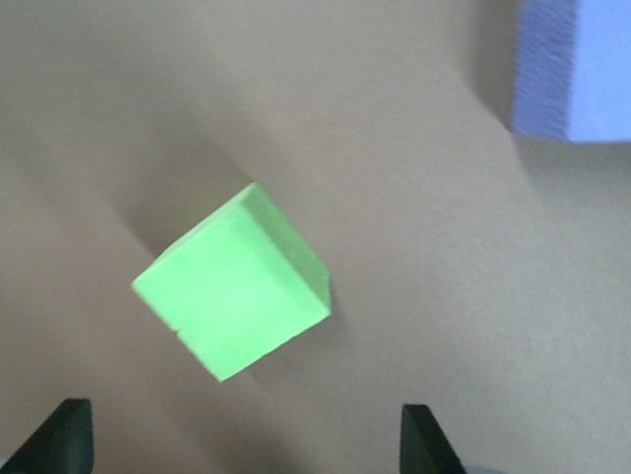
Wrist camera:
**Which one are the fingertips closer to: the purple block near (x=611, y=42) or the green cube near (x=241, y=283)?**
green cube

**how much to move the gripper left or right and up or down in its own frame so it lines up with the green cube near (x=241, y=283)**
0.6 cm left, 3.6 cm up

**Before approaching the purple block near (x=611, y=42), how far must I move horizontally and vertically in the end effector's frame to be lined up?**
13.0 cm right, 12.8 cm up

